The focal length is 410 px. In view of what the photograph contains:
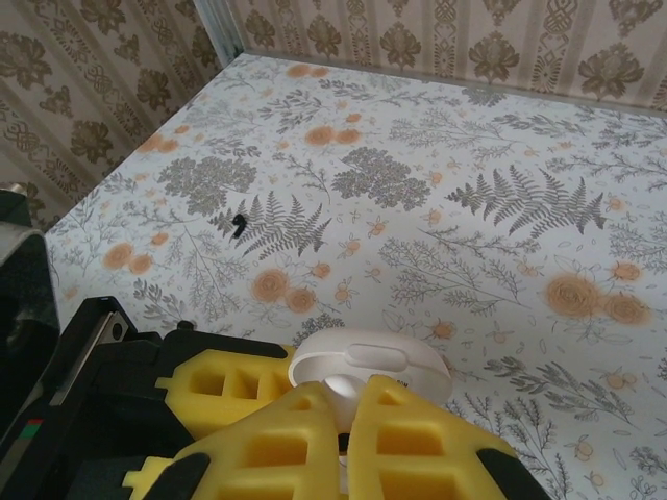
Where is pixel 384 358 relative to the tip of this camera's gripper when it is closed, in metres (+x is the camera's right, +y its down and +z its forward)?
(0.011, -0.007, 0.013)

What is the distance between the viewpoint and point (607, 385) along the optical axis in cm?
31.7

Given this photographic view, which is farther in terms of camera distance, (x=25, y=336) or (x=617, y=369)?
(x=617, y=369)

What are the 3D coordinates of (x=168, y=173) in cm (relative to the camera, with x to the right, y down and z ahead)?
(-24.3, -11.0, 58.5)

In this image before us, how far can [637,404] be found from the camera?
12.04 inches

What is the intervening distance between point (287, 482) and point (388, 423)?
0.02 metres

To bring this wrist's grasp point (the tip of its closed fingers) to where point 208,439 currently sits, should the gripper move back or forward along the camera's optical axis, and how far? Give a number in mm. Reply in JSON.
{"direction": "back", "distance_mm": 25}

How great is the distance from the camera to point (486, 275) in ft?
1.29

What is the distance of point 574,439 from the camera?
30.1 centimetres

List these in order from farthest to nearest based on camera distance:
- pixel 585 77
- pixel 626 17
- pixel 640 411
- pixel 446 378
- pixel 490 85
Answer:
pixel 490 85 → pixel 585 77 → pixel 626 17 → pixel 640 411 → pixel 446 378

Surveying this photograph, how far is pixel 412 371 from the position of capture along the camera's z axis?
0.350ft

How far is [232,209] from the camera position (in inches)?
20.23

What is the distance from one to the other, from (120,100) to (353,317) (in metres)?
0.56

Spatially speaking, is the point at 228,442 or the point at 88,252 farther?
the point at 88,252

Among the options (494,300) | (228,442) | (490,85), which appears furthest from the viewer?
(490,85)

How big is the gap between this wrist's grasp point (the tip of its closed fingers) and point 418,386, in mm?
27

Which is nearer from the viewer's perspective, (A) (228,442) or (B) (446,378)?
(A) (228,442)

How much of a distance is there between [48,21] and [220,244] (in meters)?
0.40

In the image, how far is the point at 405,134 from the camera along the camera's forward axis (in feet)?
1.74

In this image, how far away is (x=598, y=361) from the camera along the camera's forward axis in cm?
32.8

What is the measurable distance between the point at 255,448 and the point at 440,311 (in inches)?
13.00

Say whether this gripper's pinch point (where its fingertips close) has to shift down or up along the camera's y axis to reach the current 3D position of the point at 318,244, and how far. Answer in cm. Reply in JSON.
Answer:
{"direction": "up", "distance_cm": 4.2}

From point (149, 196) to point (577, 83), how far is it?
1.944 ft

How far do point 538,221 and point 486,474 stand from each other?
16.15 inches

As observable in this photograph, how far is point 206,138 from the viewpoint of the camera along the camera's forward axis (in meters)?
0.62

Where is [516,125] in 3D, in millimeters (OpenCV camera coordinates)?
(223, -154, 502)

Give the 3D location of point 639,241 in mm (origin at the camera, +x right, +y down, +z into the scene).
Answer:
(288, -8, 382)
